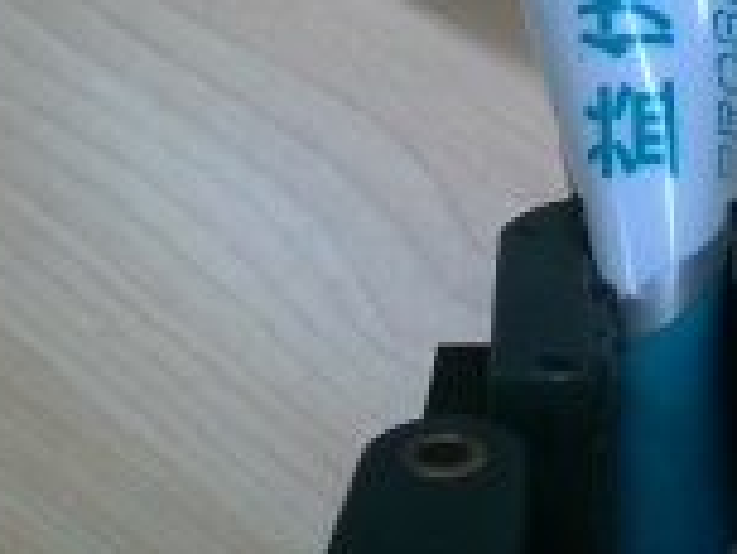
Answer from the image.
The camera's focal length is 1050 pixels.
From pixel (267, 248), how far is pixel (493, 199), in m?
0.051 m
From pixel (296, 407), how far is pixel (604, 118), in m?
0.149 m
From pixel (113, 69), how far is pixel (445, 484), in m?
0.215 m
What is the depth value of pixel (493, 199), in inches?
9.2 in
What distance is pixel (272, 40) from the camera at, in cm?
25.7 cm
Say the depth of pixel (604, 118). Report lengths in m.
0.088 m
